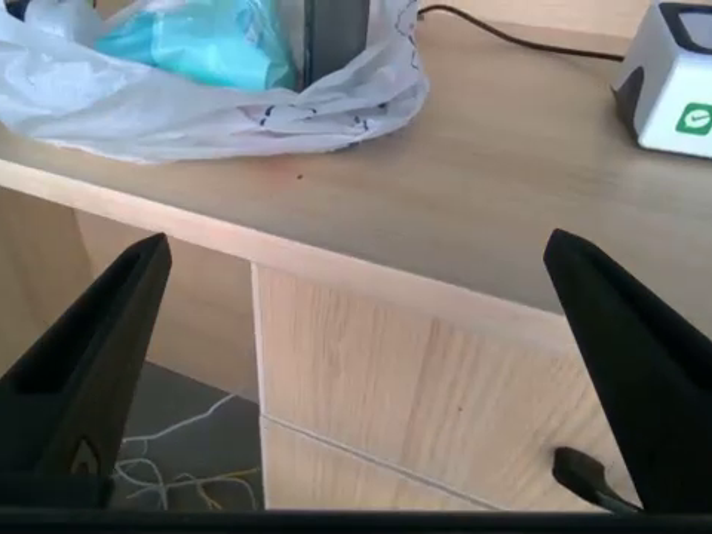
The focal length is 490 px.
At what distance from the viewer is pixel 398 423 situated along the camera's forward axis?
265mm

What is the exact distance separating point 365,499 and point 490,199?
0.22 meters

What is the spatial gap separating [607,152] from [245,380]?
990mm

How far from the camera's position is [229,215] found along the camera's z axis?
9.58 inches

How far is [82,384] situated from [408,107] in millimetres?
266

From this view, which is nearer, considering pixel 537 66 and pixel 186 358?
pixel 537 66

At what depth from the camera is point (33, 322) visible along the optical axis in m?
1.03

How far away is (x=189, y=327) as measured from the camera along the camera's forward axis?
1.07 metres

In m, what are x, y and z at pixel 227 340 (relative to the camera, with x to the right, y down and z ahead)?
(-0.286, 0.164, 1.062)

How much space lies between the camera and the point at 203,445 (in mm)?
1099

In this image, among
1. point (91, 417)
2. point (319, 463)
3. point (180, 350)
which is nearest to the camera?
point (91, 417)

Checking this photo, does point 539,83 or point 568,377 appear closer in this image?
point 568,377

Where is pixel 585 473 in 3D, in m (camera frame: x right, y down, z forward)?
(0.109, 0.099, 0.238)

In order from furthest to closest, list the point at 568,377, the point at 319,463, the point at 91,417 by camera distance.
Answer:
the point at 319,463
the point at 568,377
the point at 91,417

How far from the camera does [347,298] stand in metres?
0.23

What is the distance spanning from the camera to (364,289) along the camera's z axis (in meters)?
0.23

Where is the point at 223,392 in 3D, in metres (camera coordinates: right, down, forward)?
(-0.330, 0.311, 1.182)

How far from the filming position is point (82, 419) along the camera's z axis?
7.0 centimetres

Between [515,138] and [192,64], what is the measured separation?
208 millimetres

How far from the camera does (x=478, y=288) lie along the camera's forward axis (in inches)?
8.79

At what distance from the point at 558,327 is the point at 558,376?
21 millimetres

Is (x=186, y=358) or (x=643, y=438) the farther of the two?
(x=186, y=358)

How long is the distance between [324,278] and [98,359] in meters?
0.16
